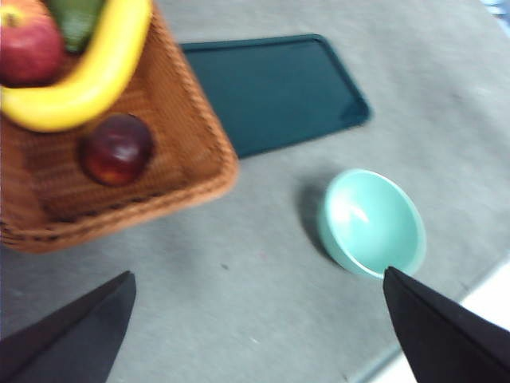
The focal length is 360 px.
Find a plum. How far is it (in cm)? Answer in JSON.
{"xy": [116, 148], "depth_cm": 29.4}
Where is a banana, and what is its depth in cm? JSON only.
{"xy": [80, 76], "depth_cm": 32.6}
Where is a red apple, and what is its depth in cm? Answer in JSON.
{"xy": [28, 48], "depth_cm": 29.7}
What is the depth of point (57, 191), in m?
0.32
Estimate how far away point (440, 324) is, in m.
0.09
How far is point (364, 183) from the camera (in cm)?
42.1
